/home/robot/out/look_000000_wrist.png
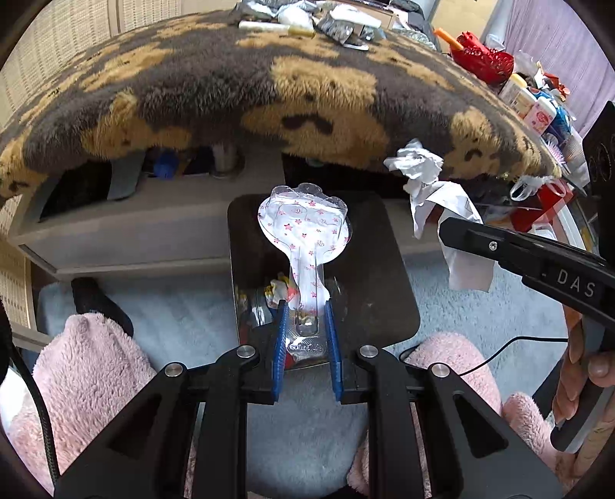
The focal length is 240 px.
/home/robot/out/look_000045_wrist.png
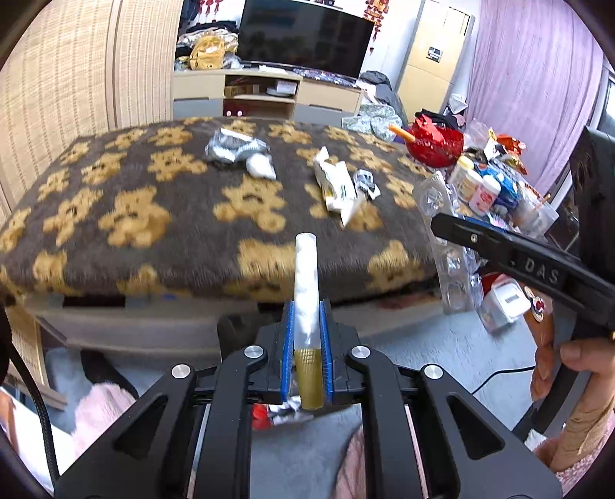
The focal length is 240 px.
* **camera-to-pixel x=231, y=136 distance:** 35.7 cm.
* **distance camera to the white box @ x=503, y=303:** 69.3 cm.
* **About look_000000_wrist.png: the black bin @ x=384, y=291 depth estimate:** 29.9 cm.
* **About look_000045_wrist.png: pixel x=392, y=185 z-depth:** 46.6 cm.
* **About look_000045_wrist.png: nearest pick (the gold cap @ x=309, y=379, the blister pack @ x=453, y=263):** The gold cap.
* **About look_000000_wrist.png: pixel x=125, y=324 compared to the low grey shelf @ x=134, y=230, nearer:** The low grey shelf @ x=134, y=230.
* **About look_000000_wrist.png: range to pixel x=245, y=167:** 29.4 cm.
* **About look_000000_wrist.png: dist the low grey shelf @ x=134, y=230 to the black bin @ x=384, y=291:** 36.0 cm.
